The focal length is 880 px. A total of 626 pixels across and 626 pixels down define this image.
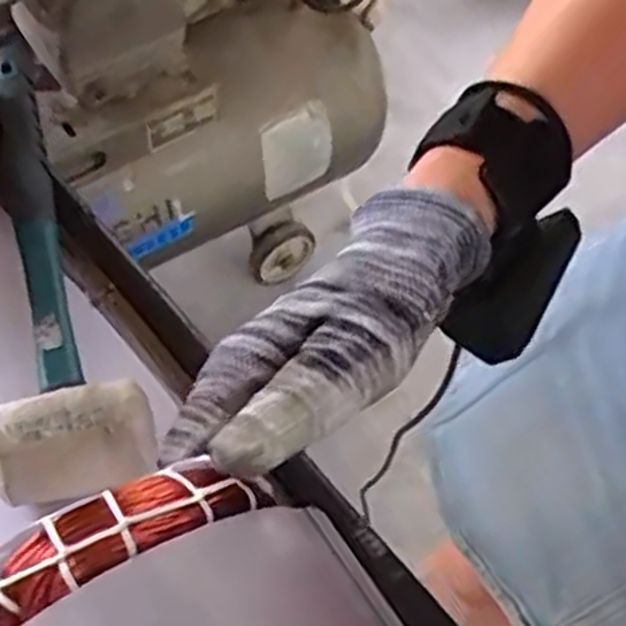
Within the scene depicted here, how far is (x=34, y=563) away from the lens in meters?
0.233

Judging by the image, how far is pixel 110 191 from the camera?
1.093 meters

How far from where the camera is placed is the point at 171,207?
3.731 feet

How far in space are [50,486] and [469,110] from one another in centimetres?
22.7

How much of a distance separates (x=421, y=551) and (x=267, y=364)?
20.17 inches

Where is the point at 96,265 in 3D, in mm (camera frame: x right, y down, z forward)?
(-116, -26, 464)

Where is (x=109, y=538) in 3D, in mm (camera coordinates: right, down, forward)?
(-57, 63, 236)

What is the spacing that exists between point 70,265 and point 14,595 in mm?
246

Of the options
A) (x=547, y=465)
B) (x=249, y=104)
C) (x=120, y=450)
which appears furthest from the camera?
(x=249, y=104)

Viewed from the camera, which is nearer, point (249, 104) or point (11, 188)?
point (11, 188)

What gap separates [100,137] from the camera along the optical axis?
1.058 metres

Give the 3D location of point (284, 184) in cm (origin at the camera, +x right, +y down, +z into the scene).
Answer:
(-4.4, -17.1, 122.1)

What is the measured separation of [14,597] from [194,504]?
0.188 feet

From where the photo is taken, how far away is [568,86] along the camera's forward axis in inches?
13.86

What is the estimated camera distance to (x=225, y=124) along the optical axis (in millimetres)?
1216

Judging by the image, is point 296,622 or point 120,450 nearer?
point 296,622

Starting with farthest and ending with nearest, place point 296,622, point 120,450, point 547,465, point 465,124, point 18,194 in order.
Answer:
point 547,465, point 18,194, point 120,450, point 465,124, point 296,622

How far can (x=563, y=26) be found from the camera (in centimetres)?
35.5

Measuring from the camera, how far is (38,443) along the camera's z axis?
35.8 centimetres

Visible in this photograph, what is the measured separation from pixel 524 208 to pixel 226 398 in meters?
0.138

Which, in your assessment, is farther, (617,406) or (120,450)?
(617,406)

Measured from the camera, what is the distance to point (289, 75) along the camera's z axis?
1313 mm

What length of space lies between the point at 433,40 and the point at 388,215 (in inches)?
69.97
